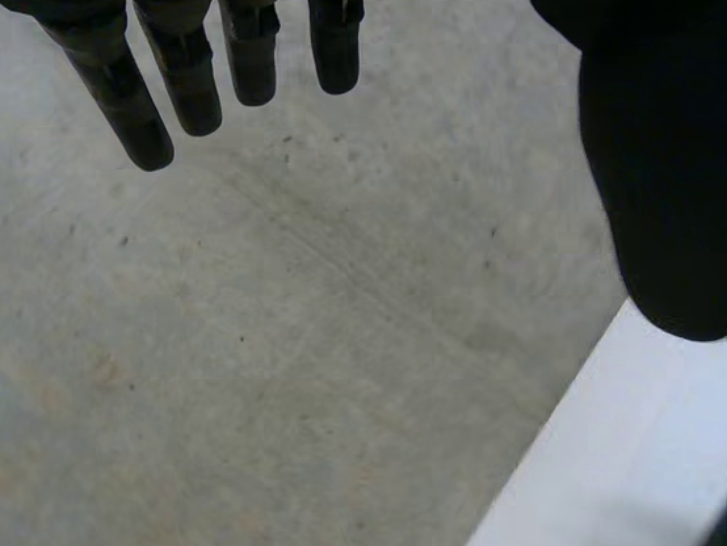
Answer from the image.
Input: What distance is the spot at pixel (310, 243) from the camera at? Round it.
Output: 58 centimeters.
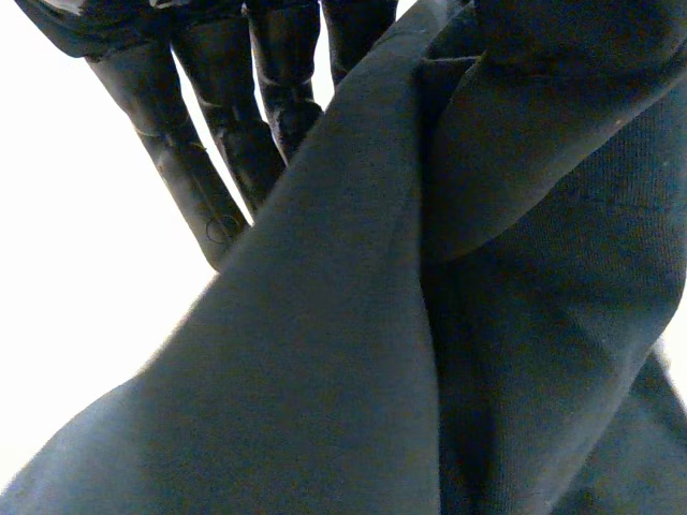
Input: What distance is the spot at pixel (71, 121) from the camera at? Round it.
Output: 64 centimeters.
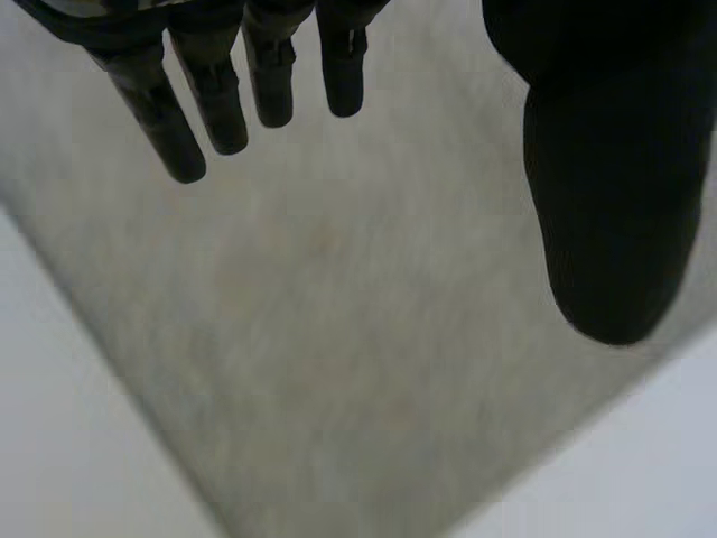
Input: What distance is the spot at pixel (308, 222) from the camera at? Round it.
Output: 58 centimeters.
